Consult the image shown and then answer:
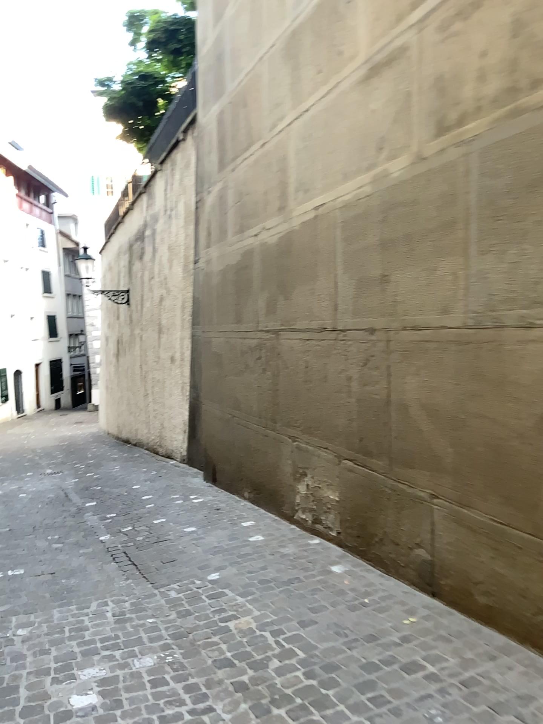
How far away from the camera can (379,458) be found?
3.75 meters

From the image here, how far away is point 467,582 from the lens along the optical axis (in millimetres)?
2982

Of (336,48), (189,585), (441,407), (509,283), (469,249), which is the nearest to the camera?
(509,283)

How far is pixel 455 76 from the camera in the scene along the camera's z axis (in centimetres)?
293

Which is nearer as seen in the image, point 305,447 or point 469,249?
point 469,249

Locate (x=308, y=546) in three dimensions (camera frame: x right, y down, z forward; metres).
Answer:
(0.27, 1.38, 4.34)

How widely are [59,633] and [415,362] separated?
94.3 inches

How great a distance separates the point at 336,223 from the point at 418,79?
1113 millimetres

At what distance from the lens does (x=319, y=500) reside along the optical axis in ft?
15.0

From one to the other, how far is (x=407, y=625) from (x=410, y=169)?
2366 mm

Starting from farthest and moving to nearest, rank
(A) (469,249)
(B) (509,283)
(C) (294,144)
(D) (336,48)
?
1. (C) (294,144)
2. (D) (336,48)
3. (A) (469,249)
4. (B) (509,283)

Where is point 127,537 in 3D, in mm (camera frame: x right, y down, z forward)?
(-1156, 1481, 4855)

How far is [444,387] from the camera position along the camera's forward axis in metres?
3.11

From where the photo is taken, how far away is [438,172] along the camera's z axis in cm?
308

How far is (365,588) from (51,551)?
8.31ft

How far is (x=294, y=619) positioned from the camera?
3117 millimetres

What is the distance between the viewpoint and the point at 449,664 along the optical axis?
255 cm

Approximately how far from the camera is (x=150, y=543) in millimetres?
4672

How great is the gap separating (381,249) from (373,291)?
10.6 inches

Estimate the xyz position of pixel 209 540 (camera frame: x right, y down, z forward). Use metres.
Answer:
(-0.47, 1.44, 4.64)

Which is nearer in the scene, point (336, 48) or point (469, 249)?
point (469, 249)

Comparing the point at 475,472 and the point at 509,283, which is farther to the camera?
the point at 475,472

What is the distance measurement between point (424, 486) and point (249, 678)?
1.36 metres
